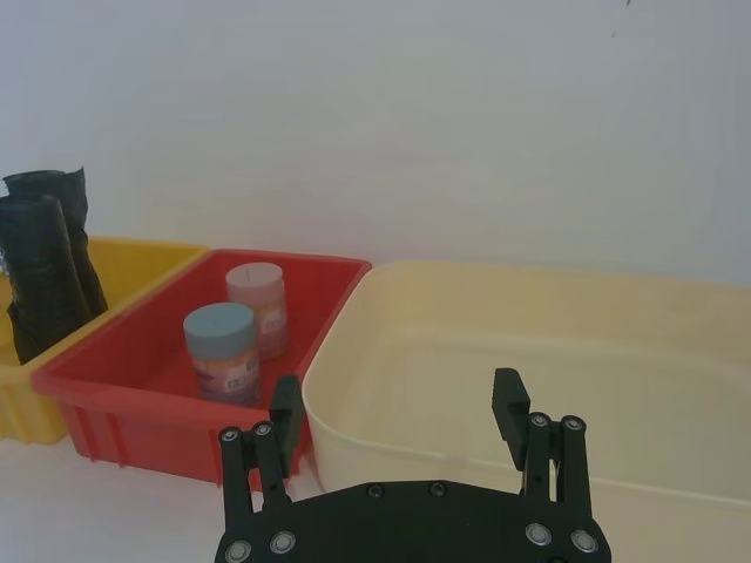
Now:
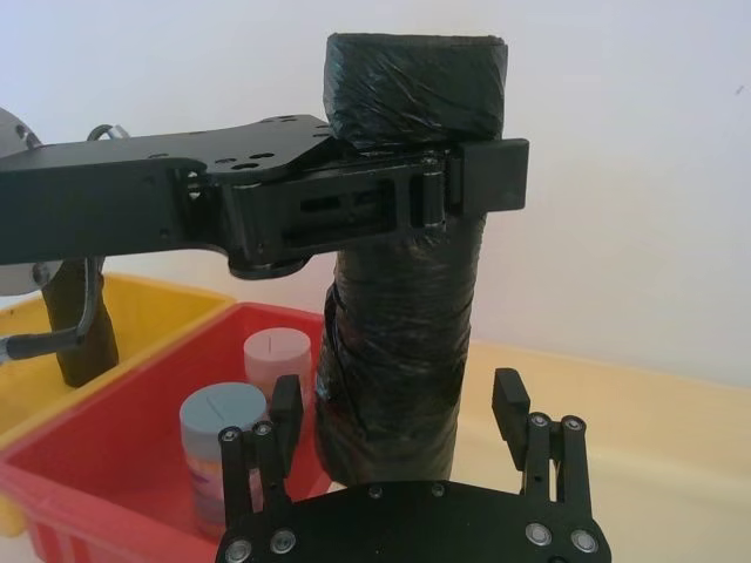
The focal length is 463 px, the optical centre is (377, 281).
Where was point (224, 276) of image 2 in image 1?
[196, 229]
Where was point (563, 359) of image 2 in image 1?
[491, 267]
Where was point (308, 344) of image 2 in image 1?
[280, 272]
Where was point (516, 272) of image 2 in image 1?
[450, 201]
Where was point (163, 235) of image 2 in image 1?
moved
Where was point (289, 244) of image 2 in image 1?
moved
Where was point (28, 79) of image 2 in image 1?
out of view
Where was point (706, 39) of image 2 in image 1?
out of view
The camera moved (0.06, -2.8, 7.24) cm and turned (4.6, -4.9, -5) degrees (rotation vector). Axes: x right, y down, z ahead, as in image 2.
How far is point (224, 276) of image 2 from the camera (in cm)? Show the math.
Same point in image 1: (196, 229)
Lens distortion: small
Without the rotation = (196, 229) rotated by (-4.6, 4.9, 5) degrees = (245, 254)
Disparity in y = 254 - 276 = -22 px
Pixels from centre = 254 - 281 = -27 px
Depth = (focal length · move down - pixels from centre · move ahead) / disparity = (463 · (-2.8) - (-27) · 7.24) / (-22) = (-1296.4 - (-195.48)) / (-22) = -1100.92 / (-22) = 50.0 cm
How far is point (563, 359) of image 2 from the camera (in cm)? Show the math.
Same point in image 1: (491, 267)
Lens distortion: small
Without the rotation = (491, 267) rotated by (-4.6, 4.9, 5) degrees = (533, 316)
Disparity in y = 316 - 359 = -43 px
Pixels from centre = 316 - 281 = 35 px
Depth = (focal length · move down - pixels from centre · move ahead) / disparity = (463 · (-2.8) - 35 · 7.24) / (-43) = (-1296.4 - 253.4) / (-43) = -1549.8 / (-43) = 36.0 cm
